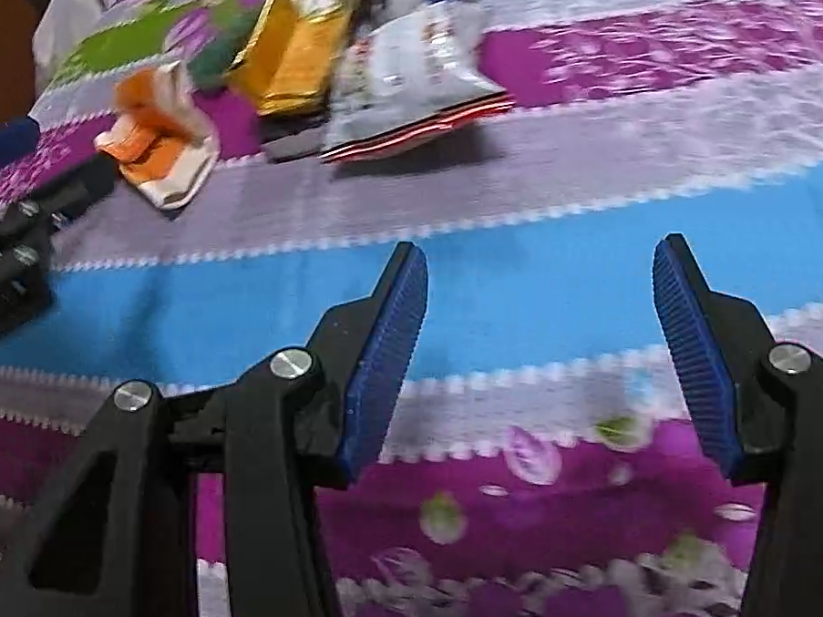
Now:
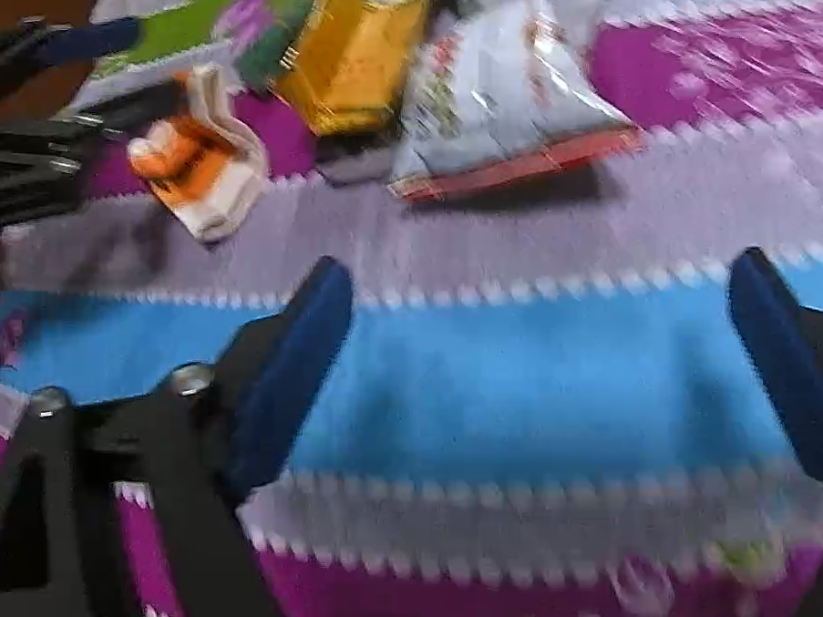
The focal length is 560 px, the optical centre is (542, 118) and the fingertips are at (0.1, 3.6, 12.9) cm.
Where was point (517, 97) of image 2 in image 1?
[417, 78]
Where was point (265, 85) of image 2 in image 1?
[219, 80]
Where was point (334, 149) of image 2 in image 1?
[276, 130]
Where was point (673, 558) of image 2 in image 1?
[556, 433]
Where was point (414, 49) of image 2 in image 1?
[339, 50]
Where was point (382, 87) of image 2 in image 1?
[314, 79]
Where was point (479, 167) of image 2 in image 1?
[389, 133]
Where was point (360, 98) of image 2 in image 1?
[297, 89]
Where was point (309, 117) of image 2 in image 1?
[256, 103]
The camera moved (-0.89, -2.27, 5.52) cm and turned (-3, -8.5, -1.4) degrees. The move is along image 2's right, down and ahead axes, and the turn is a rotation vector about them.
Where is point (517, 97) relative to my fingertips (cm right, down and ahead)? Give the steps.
Match in image 1: (417, 78)
Lens distortion: small
Without the rotation = (417, 78) rotated by (3, 8.5, 1.4) degrees = (503, 48)
Disparity in y = 48 - 97 = -49 px
Pixels from centre = 48 - 118 = -70 px
Depth = (focal length · move down - pixels from centre · move ahead) / disparity = (560 · (-2.27) - (-70) · 5.52) / (-49) = (-1271.2 - (-386.4)) / (-49) = -884.8 / (-49) = 18.1 cm
Right of the camera = (x - centre x) · depth / focal length = (517 - 542) · 18.1 / 560 = -0.8 cm
Down from the camera = (y - centre y) · depth / focal length = (97 - 118) · 18.1 / 560 = -0.7 cm
From the fingertips = (right, down, depth) - fingertips = (-0.8, -0.7, 18.1) - (0.1, 3.6, 12.9) = (-0.9, -4.3, 5.2) cm
Would the fingertips close on that exact spot? no
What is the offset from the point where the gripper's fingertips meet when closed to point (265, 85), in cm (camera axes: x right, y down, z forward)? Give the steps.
Match in image 1: (219, 80)
Lens distortion: too large to triangulate
Depth ≈ 26.0 cm
Right of the camera ≈ -14.1 cm
Down from the camera ≈ -1.7 cm
From the fingertips = (right, down, depth) - fingertips = (-14.1, -1.7, 26.0) - (0.1, 3.6, 12.9) = (-14.2, -5.3, 13.1) cm
Would the fingertips close on that exact spot? no
